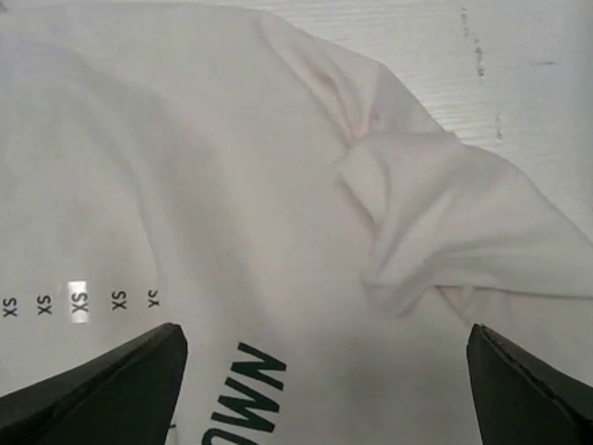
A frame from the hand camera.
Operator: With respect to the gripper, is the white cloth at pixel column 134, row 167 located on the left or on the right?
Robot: Left.
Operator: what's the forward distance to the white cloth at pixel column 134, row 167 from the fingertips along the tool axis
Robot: 0.142 meters.
